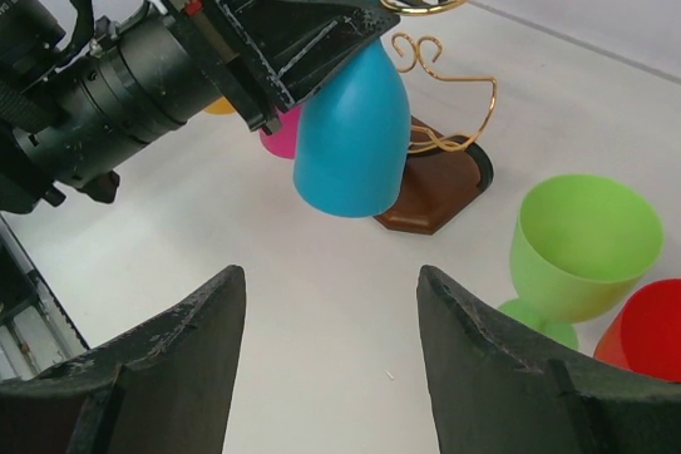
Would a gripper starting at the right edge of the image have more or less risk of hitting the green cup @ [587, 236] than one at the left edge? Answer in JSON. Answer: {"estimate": "more"}
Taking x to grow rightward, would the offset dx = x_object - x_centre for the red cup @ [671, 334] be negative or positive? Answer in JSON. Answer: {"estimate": "positive"}
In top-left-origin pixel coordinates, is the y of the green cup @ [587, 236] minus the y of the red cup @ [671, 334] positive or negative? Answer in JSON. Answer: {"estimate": "negative"}
